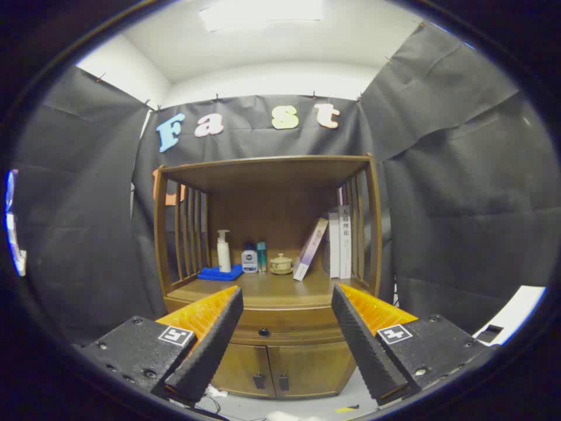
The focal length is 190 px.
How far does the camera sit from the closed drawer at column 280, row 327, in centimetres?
about 36.1cm
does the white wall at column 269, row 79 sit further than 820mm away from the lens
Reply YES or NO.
YES
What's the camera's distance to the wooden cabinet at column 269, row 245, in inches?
about 29.3in
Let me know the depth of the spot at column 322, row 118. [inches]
about 51.1in
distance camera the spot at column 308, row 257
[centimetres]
about 58.4cm
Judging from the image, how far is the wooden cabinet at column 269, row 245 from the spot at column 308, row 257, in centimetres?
about 21.0cm
